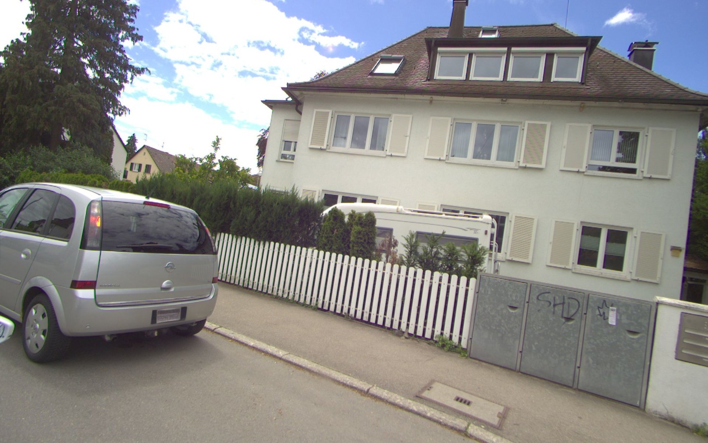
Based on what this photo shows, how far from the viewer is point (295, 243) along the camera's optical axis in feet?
24.1

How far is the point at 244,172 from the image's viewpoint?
12424mm

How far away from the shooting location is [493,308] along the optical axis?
5.16m

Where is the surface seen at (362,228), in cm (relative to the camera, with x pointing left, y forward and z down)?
(-12, 667, -6)

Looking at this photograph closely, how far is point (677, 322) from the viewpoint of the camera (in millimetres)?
4150

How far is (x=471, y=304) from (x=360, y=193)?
8.23 m

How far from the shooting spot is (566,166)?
11.2 m

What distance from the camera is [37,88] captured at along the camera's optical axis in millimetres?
16529

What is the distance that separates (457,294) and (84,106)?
19.0 m

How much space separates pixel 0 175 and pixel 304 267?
51.1 feet

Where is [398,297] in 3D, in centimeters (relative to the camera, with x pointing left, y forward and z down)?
(-73, 617, 108)

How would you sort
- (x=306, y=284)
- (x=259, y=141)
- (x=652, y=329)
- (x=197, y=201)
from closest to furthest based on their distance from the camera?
(x=652, y=329) < (x=306, y=284) < (x=197, y=201) < (x=259, y=141)

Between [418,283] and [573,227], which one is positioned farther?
[573,227]

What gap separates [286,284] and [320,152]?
722 cm

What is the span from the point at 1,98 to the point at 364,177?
58.5 feet

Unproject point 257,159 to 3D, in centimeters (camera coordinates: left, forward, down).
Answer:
(1050, 3891, -740)

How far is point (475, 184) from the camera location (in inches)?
473

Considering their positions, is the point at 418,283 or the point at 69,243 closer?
the point at 69,243

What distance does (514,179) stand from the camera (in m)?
11.7

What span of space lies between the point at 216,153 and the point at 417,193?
671 cm

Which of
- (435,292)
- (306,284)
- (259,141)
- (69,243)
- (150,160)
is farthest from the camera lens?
(150,160)

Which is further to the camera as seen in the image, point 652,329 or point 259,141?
point 259,141

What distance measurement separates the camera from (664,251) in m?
10.3
